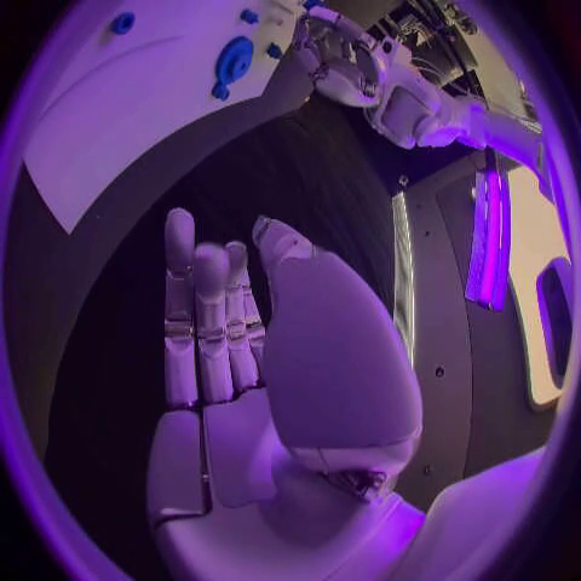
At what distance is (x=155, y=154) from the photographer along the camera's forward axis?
153 millimetres

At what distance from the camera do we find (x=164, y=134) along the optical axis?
136 mm

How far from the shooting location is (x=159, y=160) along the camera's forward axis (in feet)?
0.55

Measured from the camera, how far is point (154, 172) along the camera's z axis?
173mm

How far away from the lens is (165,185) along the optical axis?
220mm

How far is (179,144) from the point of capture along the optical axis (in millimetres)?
186
